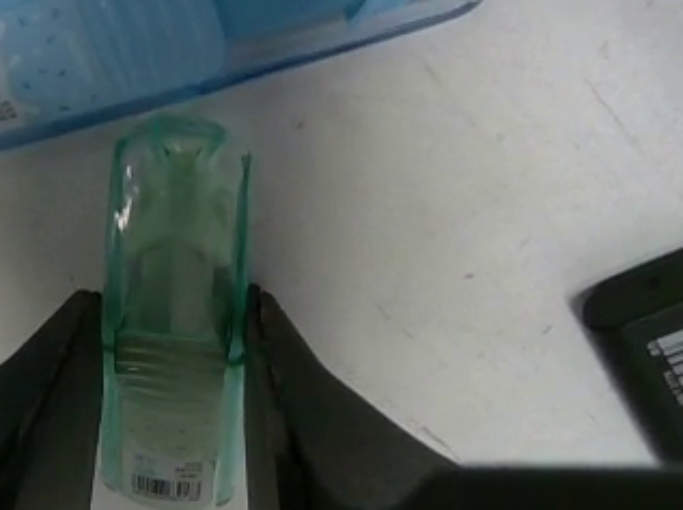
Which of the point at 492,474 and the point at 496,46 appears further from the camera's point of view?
the point at 496,46

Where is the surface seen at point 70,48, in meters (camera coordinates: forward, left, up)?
(0.104, 0.035, 0.027)

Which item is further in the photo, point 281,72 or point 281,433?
point 281,72

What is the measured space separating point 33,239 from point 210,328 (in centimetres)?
3.5

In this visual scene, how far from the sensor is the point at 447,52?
12.2cm

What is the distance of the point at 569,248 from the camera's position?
14.5 cm

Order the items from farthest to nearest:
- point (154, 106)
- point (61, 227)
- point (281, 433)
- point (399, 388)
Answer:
point (399, 388), point (61, 227), point (154, 106), point (281, 433)

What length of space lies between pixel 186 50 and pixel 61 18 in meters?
0.016

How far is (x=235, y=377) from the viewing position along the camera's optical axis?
0.462ft

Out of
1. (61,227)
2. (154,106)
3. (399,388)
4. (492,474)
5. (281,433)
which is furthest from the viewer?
(399,388)

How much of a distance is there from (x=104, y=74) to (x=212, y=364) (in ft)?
0.174

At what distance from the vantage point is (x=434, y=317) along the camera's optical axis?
0.503 ft

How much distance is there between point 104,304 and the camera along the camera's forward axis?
13.6 centimetres

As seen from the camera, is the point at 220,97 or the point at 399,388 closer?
the point at 220,97

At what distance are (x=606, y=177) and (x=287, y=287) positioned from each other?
54 mm

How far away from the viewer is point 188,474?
0.144 meters

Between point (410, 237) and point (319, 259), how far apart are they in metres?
0.015

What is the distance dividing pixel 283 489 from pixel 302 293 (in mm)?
81

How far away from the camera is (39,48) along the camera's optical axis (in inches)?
4.07

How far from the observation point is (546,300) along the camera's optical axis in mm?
152

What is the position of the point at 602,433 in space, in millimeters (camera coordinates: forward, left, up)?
(174, -50, -34)

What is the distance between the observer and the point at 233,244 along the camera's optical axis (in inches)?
5.19

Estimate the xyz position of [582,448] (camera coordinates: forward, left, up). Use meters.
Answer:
(0.177, -0.047, -0.038)
